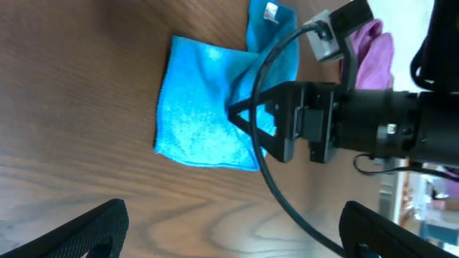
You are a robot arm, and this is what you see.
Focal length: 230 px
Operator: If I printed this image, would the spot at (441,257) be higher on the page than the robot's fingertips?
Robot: No.
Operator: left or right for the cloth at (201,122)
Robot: Left.
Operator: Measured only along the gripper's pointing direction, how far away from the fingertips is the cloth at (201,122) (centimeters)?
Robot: About 18.9 centimeters.
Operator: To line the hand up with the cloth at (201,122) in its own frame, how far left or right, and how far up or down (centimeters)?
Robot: 3.7 centimeters left, 4.6 centimeters down.
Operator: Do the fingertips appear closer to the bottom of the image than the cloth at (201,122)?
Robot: Yes.
